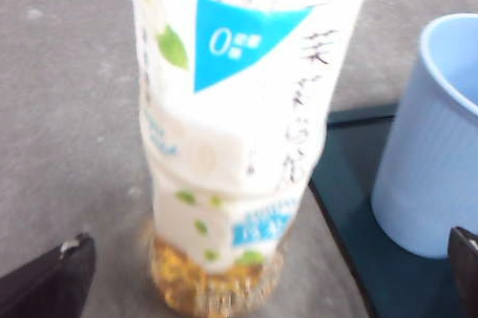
How far should the end effector advance along its axis to be level with the blue cup at pixel (x=472, y=160) (cm)? Answer in JSON.
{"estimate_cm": 7}
Which way should I jog the tool to line it up with the blue cup at pixel (x=472, y=160), left or right? Answer in JSON.
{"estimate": "right"}
